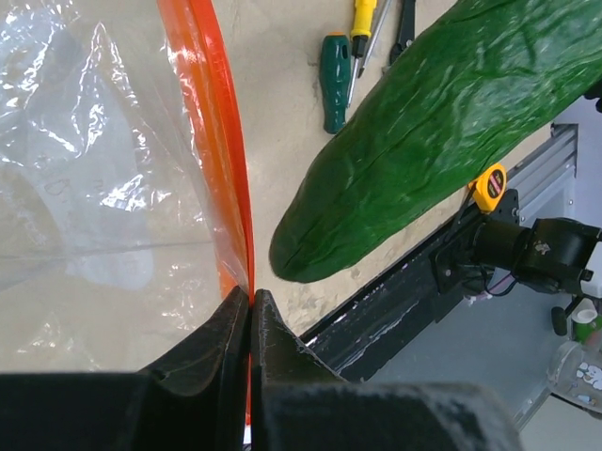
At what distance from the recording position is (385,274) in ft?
1.68

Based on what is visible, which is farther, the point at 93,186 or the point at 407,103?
the point at 93,186

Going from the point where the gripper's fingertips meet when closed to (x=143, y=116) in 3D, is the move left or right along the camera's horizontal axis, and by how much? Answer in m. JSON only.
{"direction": "left", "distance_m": 0.098}

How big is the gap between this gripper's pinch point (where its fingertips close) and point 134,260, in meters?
0.20

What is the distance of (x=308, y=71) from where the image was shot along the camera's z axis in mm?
368

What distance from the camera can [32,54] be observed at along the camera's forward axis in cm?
25.2

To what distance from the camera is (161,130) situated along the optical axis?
295 mm

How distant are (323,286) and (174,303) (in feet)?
0.55

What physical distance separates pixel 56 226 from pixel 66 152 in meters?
0.06

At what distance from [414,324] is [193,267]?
34.0 cm

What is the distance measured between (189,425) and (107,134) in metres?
0.28

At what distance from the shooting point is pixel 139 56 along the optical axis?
0.28m

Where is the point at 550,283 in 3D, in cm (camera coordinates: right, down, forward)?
(29.3, 6.8, 49.5)

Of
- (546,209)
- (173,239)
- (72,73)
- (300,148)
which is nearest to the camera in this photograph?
(72,73)

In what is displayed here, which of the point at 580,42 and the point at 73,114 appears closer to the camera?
the point at 580,42

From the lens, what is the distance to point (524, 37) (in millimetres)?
112

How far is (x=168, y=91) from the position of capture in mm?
288

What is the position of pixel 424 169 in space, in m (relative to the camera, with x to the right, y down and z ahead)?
(0.038, -0.017, 0.128)

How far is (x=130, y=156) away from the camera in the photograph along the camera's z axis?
0.29 m

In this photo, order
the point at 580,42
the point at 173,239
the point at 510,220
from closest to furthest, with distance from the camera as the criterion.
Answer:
1. the point at 580,42
2. the point at 173,239
3. the point at 510,220

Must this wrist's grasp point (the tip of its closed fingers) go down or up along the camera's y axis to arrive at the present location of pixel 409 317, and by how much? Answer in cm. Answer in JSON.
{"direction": "down", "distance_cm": 9.5}

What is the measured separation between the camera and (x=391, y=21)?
0.41m

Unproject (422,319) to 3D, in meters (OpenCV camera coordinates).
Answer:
(0.165, 0.129, 0.563)

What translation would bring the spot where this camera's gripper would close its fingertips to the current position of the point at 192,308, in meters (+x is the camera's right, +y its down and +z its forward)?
(-0.077, 0.047, 0.199)

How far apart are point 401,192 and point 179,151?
217mm

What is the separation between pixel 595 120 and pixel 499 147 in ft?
2.32

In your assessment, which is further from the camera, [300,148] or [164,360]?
[300,148]
